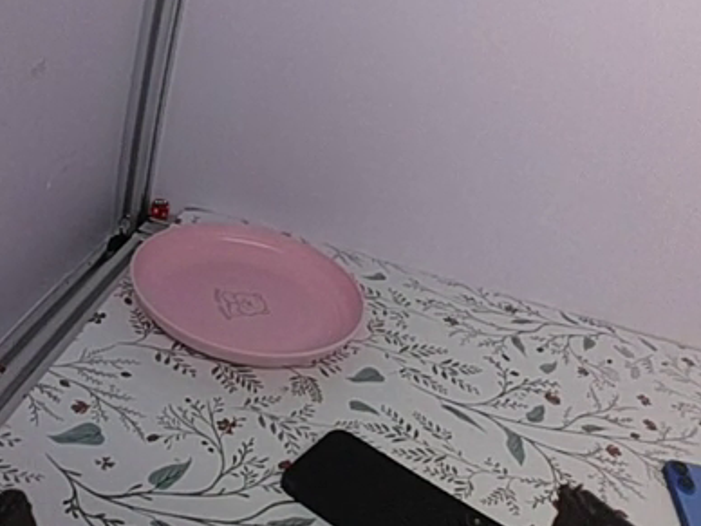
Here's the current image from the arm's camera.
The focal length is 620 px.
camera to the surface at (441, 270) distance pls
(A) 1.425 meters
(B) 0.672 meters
(B) 0.672 meters
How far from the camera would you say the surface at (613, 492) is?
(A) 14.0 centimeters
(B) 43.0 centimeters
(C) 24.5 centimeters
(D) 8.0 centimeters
(B) 43.0 centimeters
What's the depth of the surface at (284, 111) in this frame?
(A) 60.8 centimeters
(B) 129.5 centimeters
(A) 60.8 centimeters
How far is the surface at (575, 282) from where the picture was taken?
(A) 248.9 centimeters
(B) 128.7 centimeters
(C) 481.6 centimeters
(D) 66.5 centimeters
(D) 66.5 centimeters
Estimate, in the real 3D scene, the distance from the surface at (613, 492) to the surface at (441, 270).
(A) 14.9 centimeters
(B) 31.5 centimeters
(B) 31.5 centimeters
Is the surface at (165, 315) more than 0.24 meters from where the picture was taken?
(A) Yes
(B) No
(A) Yes
